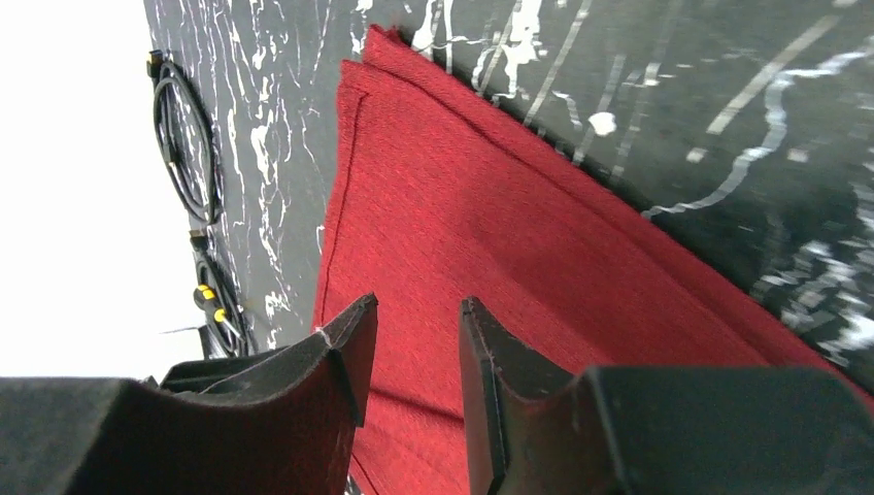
To bring the tool in line with the red cloth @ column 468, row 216, nudge it right.
Along the gripper's pointing direction, the red cloth lies ahead of the fingertips by 4.0 cm.
